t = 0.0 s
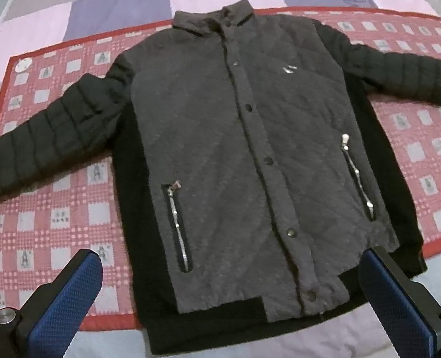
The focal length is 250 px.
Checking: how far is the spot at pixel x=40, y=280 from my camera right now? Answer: 30.4 cm
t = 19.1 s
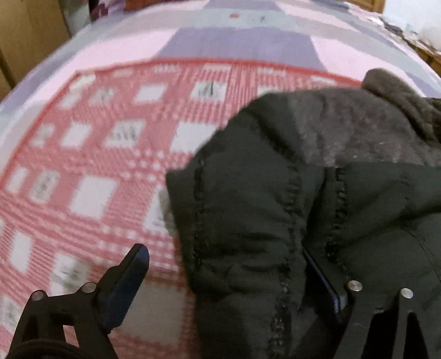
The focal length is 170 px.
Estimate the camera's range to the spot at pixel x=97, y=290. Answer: 5.4 cm
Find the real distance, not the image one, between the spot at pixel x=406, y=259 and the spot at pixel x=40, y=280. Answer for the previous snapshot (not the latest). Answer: 53.1 cm
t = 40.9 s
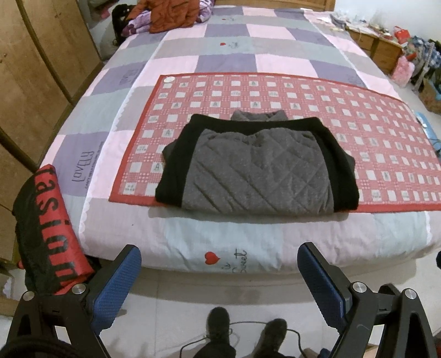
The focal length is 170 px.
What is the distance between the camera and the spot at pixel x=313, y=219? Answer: 34.7 cm
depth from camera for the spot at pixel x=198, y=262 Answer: 35.5 cm
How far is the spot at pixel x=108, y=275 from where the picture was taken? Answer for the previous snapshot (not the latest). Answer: 6.5 cm
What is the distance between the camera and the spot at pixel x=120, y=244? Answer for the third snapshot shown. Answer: 36.9 cm
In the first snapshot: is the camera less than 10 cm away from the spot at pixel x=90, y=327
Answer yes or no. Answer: no
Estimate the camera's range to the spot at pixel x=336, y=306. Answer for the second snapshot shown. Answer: 4.6 cm
